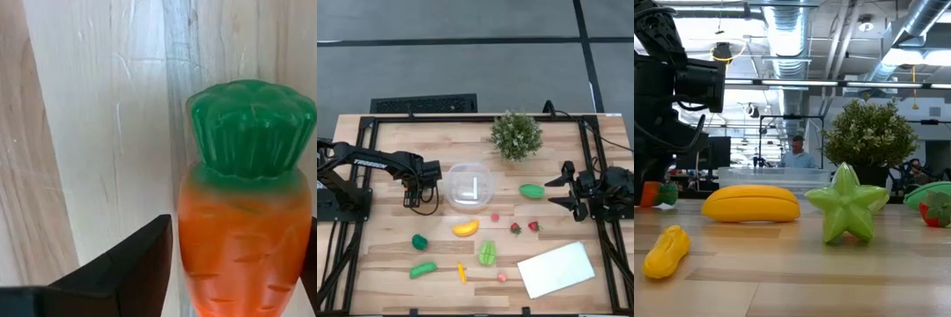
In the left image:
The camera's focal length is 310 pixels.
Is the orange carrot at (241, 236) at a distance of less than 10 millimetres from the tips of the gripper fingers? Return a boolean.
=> False
